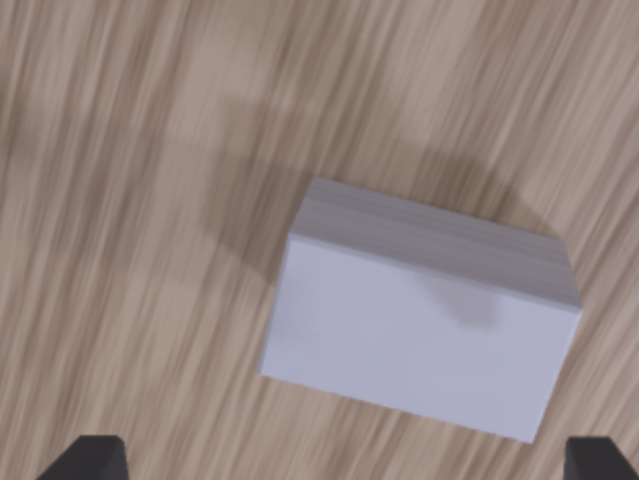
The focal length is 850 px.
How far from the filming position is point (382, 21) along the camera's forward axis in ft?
0.54

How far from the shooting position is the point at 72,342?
0.674ft

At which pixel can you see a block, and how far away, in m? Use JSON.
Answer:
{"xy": [421, 309], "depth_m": 0.152}

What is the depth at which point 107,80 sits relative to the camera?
0.18 meters

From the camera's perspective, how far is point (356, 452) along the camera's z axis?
207 millimetres

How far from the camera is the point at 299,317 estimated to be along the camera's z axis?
0.16 metres

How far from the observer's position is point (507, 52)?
6.41 inches

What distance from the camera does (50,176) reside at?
0.19 m

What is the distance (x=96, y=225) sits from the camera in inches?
7.56
